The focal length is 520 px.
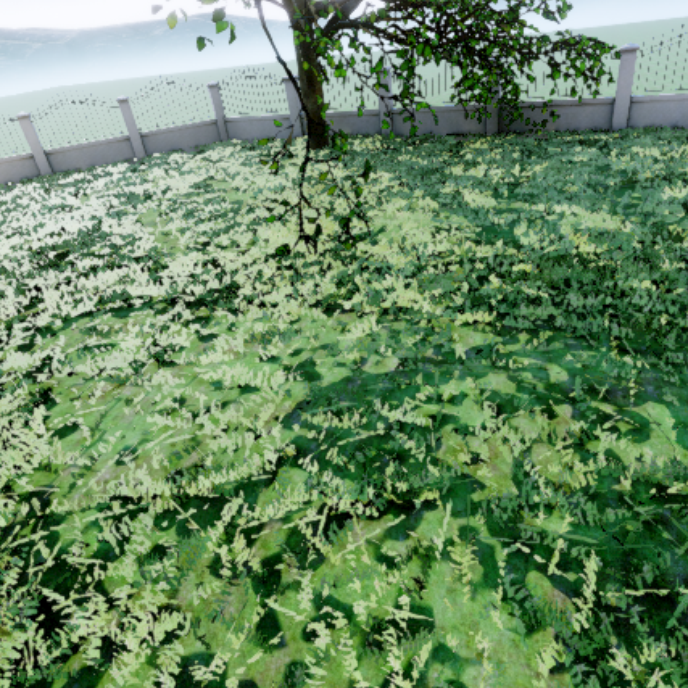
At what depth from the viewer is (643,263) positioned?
7.75 m

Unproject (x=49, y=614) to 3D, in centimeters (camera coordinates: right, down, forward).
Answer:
(-247, 227, 449)

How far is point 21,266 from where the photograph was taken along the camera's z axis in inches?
450

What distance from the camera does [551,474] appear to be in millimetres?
4871

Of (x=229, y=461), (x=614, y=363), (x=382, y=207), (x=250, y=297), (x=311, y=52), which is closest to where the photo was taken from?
(x=229, y=461)

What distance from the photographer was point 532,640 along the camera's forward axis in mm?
3701

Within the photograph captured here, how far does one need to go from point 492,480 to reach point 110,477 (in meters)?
4.01

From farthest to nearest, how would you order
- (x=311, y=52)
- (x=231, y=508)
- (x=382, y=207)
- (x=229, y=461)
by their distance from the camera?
(x=311, y=52)
(x=382, y=207)
(x=229, y=461)
(x=231, y=508)

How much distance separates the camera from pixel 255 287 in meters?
8.98

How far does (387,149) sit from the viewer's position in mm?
16770

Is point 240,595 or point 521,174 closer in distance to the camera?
point 240,595

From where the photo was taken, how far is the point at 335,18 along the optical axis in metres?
16.5

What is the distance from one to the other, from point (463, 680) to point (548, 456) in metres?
2.26

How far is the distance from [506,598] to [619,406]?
8.60ft

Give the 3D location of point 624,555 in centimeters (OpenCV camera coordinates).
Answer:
(226, 169, 411)

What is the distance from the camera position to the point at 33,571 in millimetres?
4797

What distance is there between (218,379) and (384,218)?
6200 millimetres

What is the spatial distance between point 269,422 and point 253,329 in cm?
218

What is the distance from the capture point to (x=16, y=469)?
6.00m

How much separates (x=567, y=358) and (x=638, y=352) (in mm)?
870

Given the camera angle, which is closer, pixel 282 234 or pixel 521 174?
pixel 282 234

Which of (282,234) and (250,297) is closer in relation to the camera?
(250,297)

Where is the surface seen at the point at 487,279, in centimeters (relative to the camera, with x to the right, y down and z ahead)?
(237, -107, 835)
